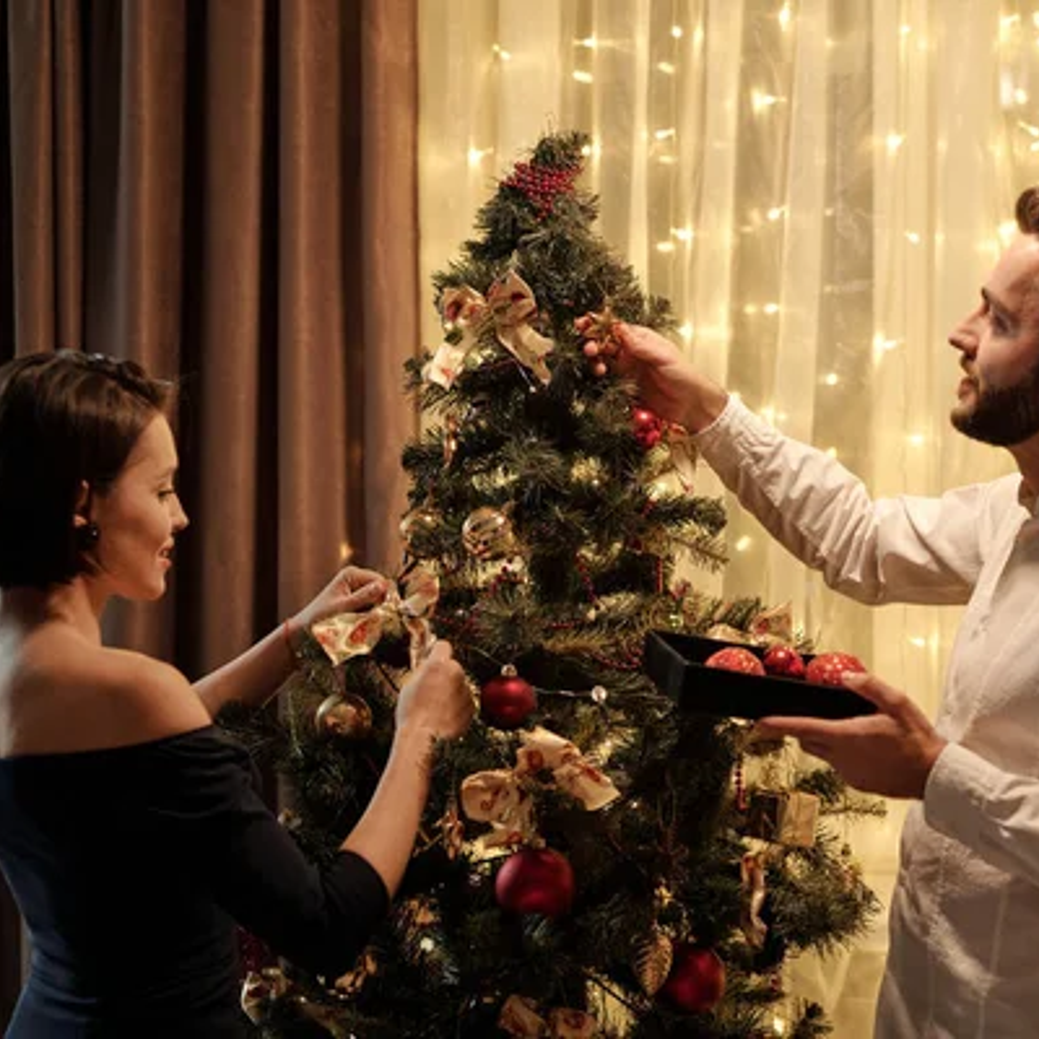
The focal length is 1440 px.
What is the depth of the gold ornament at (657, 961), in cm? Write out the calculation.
Endpoints: (664, 929), (645, 992)
True size ≈ 8.1 cm
Size in pixels = √((664 − 645)² + (992 − 929)²) = 66 px
Depth = focal length × true size / size in pixels = 1440 × 8.1 / 66 = 176.7 cm
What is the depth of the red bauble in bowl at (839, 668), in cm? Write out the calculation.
Endpoints: (805, 669), (865, 669)
True size ≈ 7.4 cm
Size in pixels = 865 − 805 = 60 px
Depth = focal length × true size / size in pixels = 1440 × 7.4 / 60 = 177.6 cm
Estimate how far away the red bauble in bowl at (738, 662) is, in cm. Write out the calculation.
Endpoints: (705, 660), (766, 671)
True size ≈ 7.3 cm
Size in pixels = √((766 − 705)² + (671 − 660)²) = 62 px
Depth = focal length × true size / size in pixels = 1440 × 7.3 / 62 = 169.5 cm
